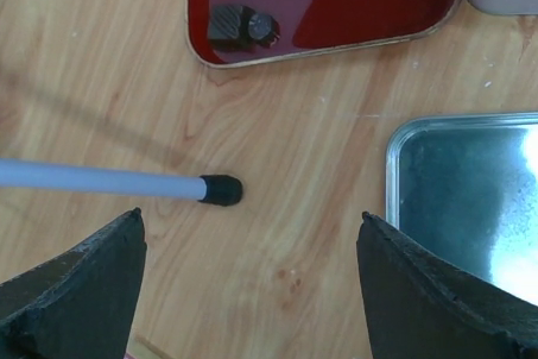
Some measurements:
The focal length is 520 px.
claw tip to the red tray at pixel (341,8) distance (inches) = 8.0
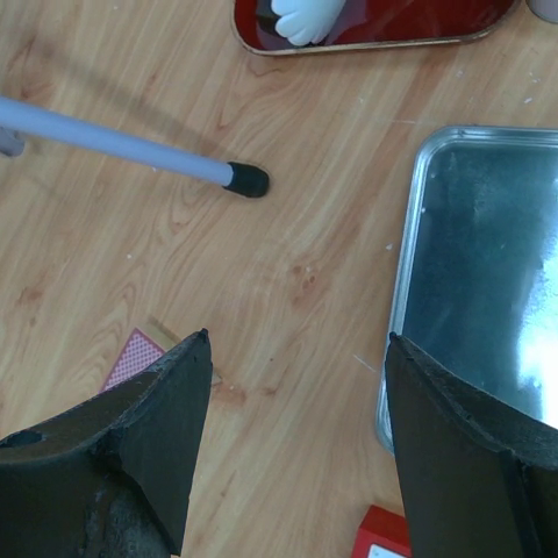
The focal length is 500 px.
claw tip to the red tray at pixel (380,23) distance (inches) = 8.9
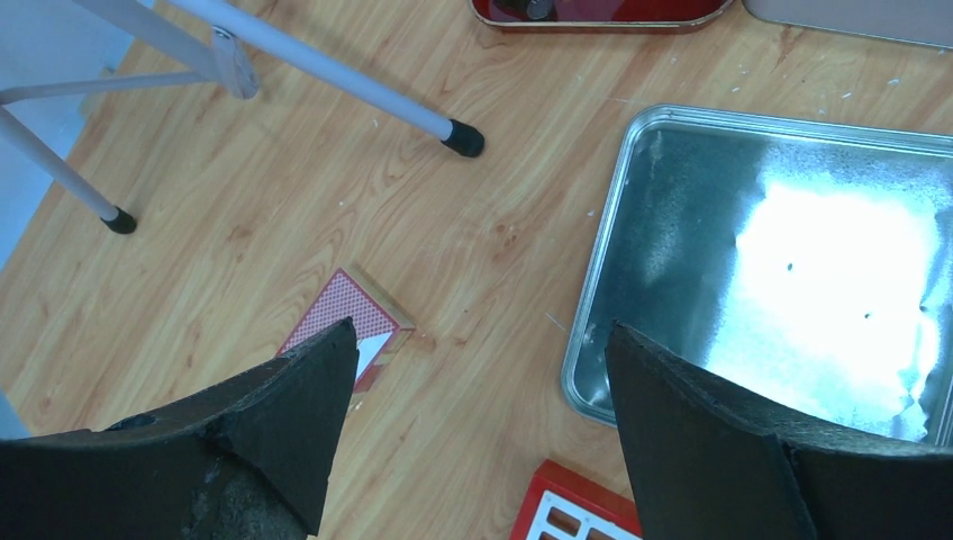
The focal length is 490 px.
claw tip to the grey gridded tin at pixel (772,261) distance (inches) = 7.6
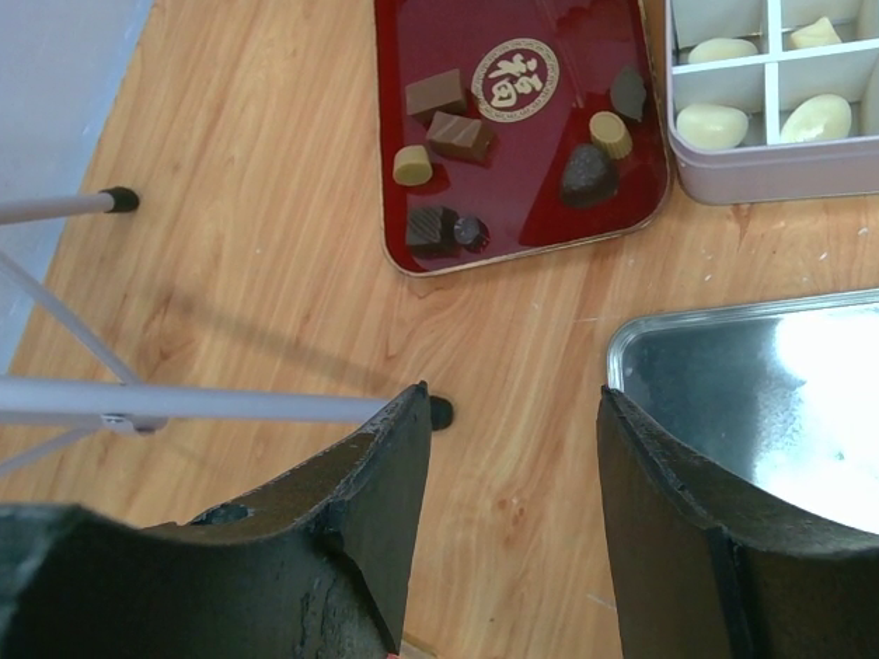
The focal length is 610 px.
claw tip to the red tray at pixel (447,27) distance (inches) = 12.8
